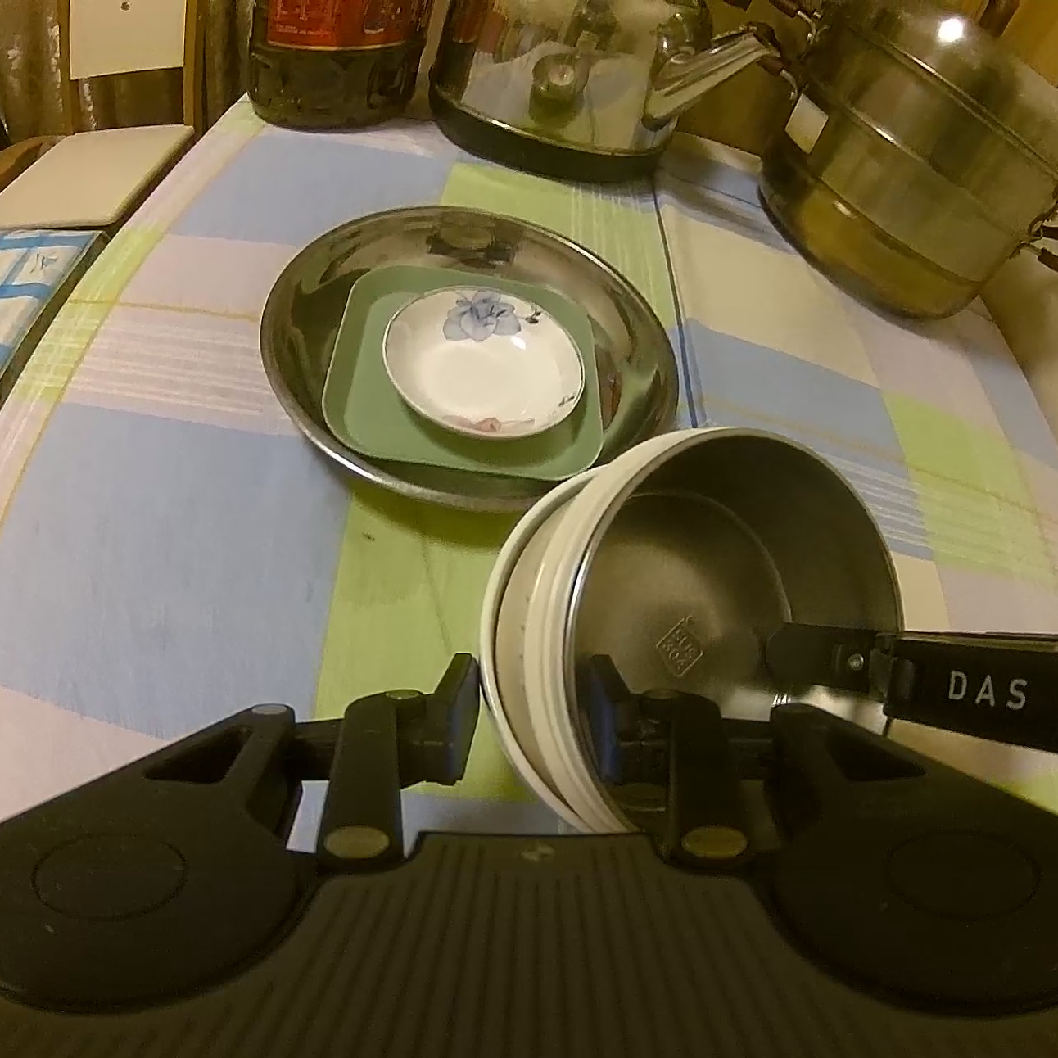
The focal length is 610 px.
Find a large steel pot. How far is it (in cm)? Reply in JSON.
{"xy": [922, 156], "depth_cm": 34.6}
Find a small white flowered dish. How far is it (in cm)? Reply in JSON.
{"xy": [481, 363], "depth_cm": 31.9}
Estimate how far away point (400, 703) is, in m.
0.102
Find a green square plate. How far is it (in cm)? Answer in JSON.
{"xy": [368, 415], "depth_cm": 28.8}
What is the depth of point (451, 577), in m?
0.262
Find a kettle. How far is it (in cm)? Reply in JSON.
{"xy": [576, 90], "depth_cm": 39.0}
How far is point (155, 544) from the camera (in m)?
0.231
